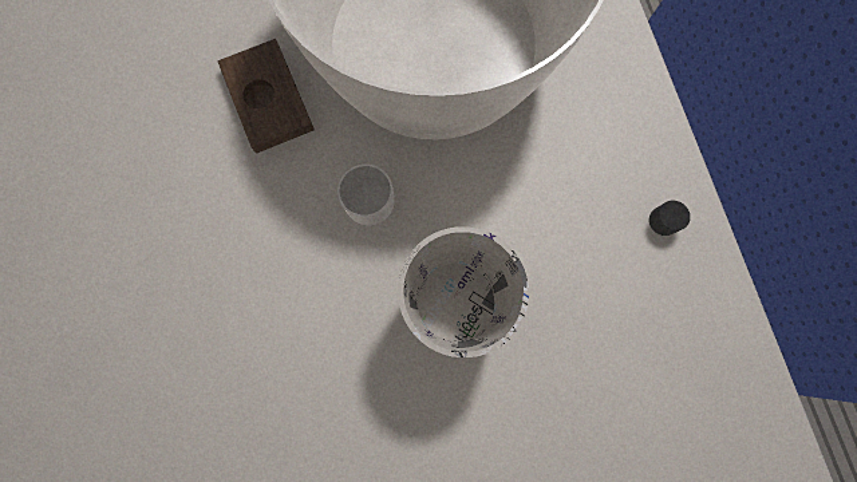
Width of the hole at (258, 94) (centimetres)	2.9 centimetres
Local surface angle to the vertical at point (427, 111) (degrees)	8 deg
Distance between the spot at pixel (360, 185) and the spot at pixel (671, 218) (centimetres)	27.2 centimetres
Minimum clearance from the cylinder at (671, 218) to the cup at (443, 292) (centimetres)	14.8 centimetres
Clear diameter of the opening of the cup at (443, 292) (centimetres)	8.1 centimetres
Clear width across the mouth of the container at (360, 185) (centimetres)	4.3 centimetres
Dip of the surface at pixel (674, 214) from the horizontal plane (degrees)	0 deg
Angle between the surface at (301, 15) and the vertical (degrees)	12 deg
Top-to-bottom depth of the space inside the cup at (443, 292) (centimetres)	9.4 centimetres
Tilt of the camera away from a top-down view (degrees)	11 deg
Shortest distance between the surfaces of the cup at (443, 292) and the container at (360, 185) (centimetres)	5.6 centimetres
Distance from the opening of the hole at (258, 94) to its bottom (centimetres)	1.0 centimetres
